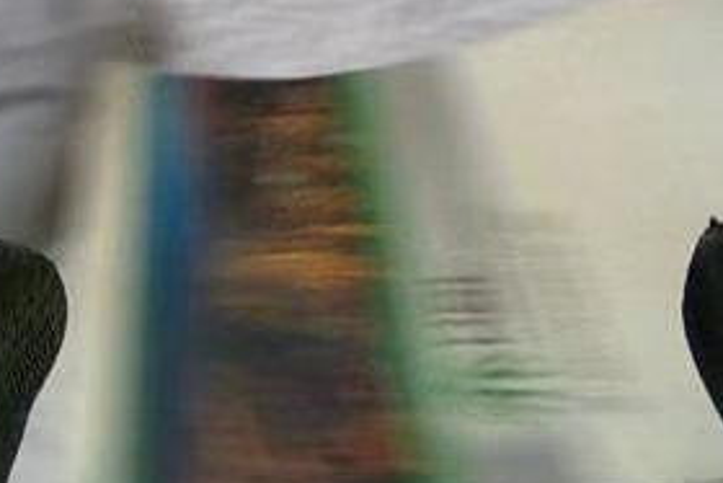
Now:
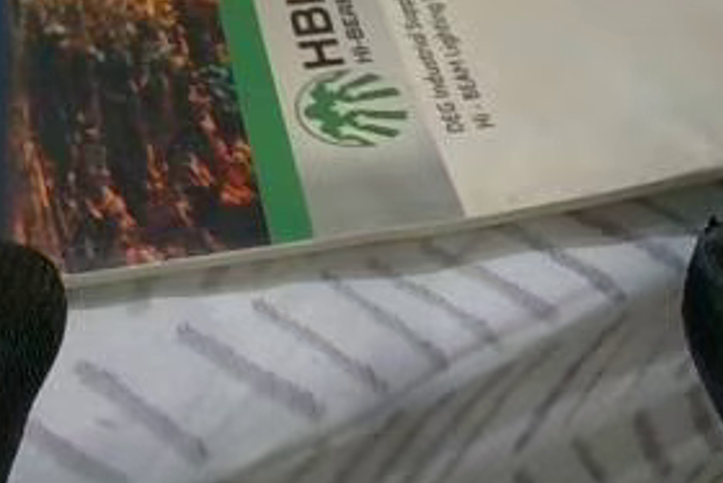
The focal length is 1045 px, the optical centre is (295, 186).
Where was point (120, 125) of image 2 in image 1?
[304, 386]
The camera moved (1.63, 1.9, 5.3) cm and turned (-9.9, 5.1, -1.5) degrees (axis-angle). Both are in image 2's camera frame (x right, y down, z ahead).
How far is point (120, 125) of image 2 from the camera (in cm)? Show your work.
Match in image 1: (304, 386)
Lens distortion: small
Corrected for the turn = (304, 386) rotated by (9.9, -5.1, 1.5) degrees = (208, 202)
Parallax in x = 208 - 120 = 88 px
Pixels from centre = 208 - 295 = -87 px
Depth = (focal length * move right - pixels from centre * move ahead) / parallax = (1045 * 1.63 - (-87) * 5.3) / 88 = (1703.35 - (-461.1)) / 88 = 2164.45 / 88 = 24.6 cm
